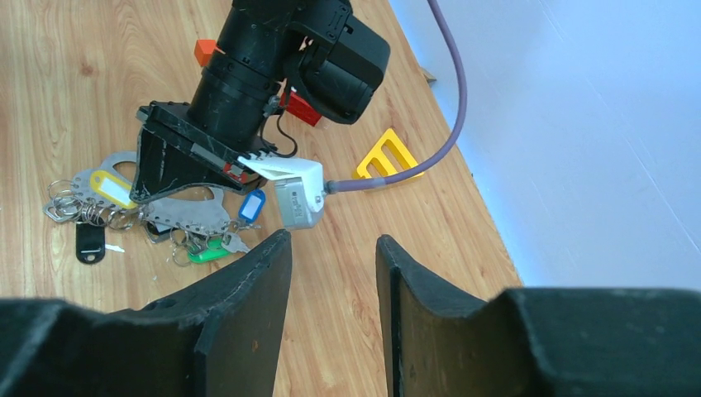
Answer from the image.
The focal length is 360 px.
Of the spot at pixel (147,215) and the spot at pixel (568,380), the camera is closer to the spot at pixel (568,380).
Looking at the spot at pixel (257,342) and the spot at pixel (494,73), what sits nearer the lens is the spot at pixel (257,342).
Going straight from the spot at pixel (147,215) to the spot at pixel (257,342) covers 319 mm.
